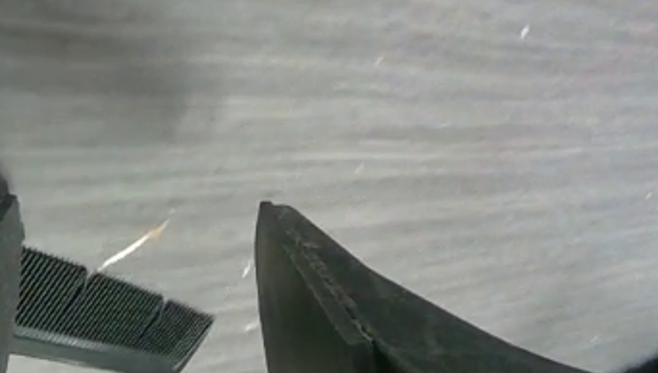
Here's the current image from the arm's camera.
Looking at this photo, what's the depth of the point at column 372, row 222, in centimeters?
The depth of the point at column 372, row 222 is 23 cm.
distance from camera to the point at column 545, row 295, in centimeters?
From where the picture was taken, the point at column 545, row 295 is about 35 cm away.
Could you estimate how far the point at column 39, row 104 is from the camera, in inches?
The point at column 39, row 104 lies at roughly 5 in from the camera.
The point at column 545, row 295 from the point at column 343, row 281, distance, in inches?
Measured point to point, the point at column 545, row 295 and the point at column 343, row 281 are 10 in apart.
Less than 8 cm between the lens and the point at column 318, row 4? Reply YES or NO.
NO
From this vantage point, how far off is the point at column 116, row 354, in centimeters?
The distance between the lens and the point at column 116, row 354 is 19 cm.
